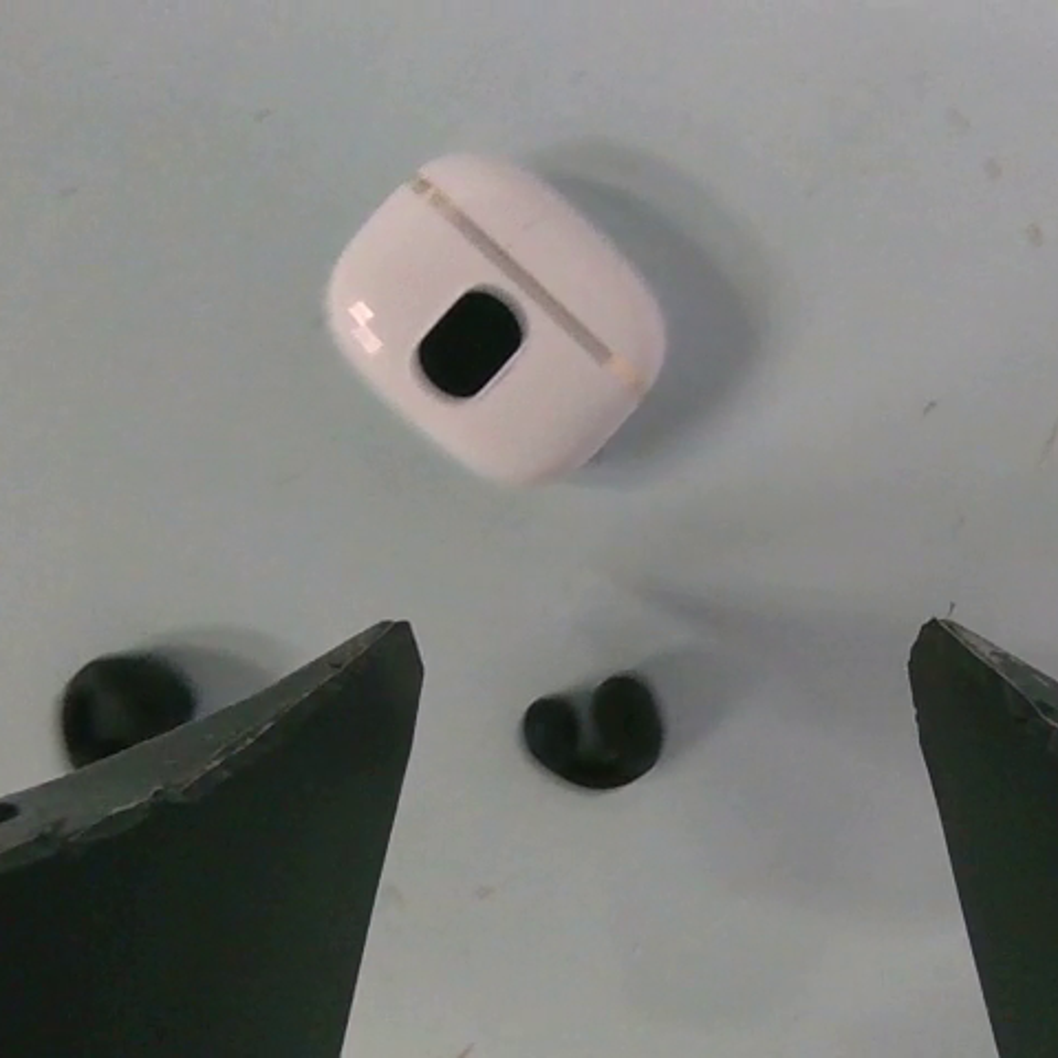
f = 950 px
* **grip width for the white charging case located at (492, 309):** 5.2cm
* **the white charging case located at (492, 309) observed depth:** 15.3cm
